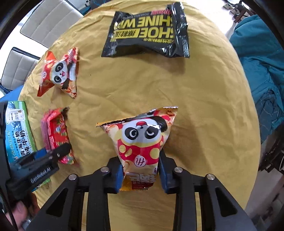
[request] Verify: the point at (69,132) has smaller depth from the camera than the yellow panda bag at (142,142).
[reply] no
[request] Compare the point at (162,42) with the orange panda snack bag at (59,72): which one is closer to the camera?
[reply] point at (162,42)
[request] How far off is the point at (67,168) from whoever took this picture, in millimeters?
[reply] 166
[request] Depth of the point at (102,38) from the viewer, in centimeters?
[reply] 14.0
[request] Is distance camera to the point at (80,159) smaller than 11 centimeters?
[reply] no
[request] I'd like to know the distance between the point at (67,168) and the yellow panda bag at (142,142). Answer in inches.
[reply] 7.3
